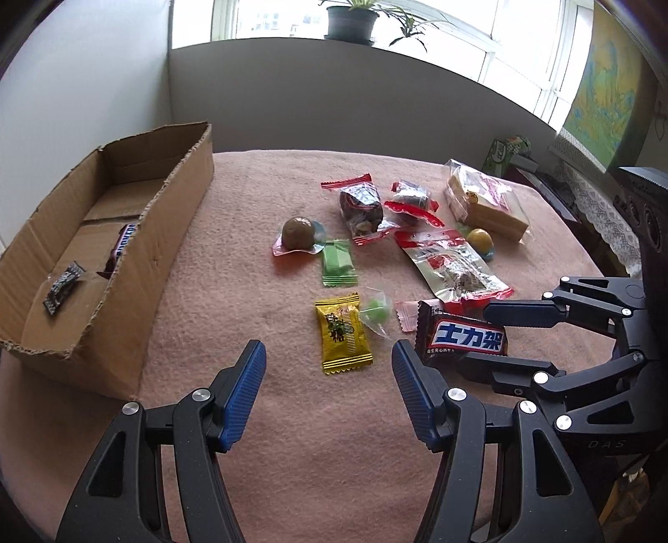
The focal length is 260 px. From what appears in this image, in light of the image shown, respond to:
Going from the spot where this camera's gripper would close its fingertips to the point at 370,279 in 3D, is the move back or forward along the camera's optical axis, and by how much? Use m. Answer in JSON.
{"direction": "forward", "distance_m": 0.051}

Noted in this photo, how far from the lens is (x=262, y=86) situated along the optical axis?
1.715ft

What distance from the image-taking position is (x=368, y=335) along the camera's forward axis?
150 mm

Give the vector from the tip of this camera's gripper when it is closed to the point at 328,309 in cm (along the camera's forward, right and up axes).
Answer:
(2.1, 0.0, 1.6)

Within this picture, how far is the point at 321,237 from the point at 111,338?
16.0cm

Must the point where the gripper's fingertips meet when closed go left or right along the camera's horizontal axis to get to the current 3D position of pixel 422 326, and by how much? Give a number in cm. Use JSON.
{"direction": "right", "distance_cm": 5.5}

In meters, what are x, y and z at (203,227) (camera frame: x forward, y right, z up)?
(0.194, -0.106, 0.042)

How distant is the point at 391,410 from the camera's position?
121mm

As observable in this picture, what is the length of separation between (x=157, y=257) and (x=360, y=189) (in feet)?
0.543

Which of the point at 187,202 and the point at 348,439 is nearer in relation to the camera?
the point at 348,439

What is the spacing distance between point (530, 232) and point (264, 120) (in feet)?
2.215

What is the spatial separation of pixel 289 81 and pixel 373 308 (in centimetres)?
66.9

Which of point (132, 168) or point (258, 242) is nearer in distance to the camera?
point (258, 242)

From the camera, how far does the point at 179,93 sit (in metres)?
0.470

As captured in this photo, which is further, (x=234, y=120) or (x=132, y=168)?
(x=234, y=120)

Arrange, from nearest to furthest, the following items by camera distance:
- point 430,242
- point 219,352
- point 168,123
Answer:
1. point 219,352
2. point 430,242
3. point 168,123

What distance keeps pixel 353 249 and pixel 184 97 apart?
26.85 inches

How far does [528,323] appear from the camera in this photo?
0.126m

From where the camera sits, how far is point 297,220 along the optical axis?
18.7cm

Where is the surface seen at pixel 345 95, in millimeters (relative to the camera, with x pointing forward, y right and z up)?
(580, 43, 503)

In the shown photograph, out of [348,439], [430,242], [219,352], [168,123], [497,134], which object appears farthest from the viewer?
[497,134]

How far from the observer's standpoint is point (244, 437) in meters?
0.102

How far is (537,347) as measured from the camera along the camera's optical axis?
156mm

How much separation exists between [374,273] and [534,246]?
0.248 meters

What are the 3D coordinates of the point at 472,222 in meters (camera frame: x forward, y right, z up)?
(0.239, 0.152, 0.059)

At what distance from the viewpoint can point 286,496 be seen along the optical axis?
0.086 meters

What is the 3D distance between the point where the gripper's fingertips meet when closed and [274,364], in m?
0.032
